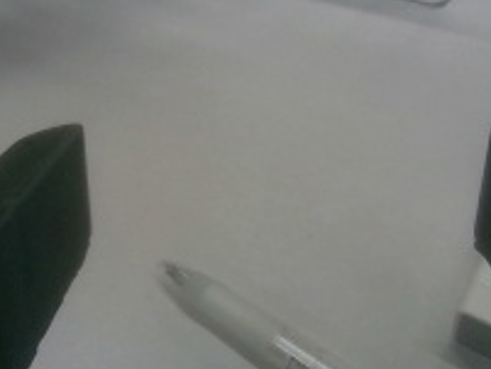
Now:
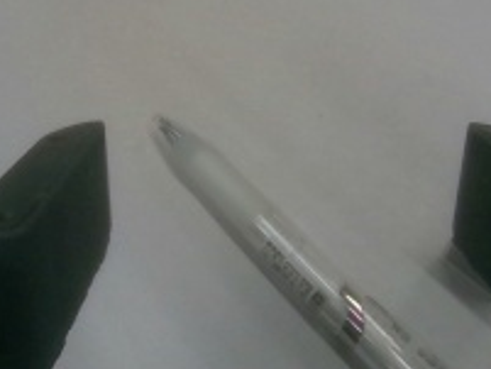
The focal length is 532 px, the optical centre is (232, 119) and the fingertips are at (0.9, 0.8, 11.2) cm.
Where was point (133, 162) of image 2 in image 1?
[145, 310]
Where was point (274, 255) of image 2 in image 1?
out of view
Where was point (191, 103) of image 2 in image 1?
[191, 246]
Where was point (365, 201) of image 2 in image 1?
[369, 303]
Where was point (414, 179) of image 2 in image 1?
[407, 276]
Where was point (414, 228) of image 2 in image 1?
[419, 320]
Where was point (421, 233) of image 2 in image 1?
[427, 323]
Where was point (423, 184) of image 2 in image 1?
[417, 279]
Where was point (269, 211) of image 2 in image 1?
[285, 330]
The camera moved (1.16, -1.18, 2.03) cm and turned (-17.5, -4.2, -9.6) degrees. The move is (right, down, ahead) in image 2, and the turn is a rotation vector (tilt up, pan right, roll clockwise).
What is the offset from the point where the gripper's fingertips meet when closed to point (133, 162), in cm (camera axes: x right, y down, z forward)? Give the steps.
In image 1: (145, 310)
Lens distortion: small
Corrected for the turn = (145, 310) rotated by (17.5, 4.2, 9.6) degrees = (173, 127)
Parallax in x = 173 - 133 = 40 px
Pixels from centre = 173 - 232 = -59 px
Depth = (focal length * move right - pixels from centre * move ahead) / parallax = (532 * 1.16 - (-59) * 2.03) / 40 = (617.12 - (-119.77)) / 40 = 736.89 / 40 = 18.4 cm
Right of the camera = (x - centre x) * depth / focal length = (133 - 232) * 18.4 / 532 = -3.4 cm
Down from the camera = (y - centre y) * depth / focal length = (162 - 119) * 18.4 / 532 = 1.5 cm
Offset = (right, down, depth) - fingertips = (-3.4, 1.5, 18.4) - (0.9, 0.8, 11.2) = (-4.3, 0.7, 7.2) cm
Between the fingers? no
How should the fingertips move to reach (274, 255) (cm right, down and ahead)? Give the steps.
In image 1: out of view, so can't triangulate
Depth ~ 16.2 cm
Right of the camera = (x - centre x) * depth / focal length = (274 - 232) * 16.2 / 532 = 1.3 cm
Down from the camera = (y - centre y) * depth / focal length = (255 - 119) * 16.2 / 532 = 4.1 cm
Offset = (right, down, depth) - fingertips = (1.3, 4.1, 16.2) - (0.9, 0.8, 11.2) = (0.4, 3.3, 5.0) cm
Between the fingers? no
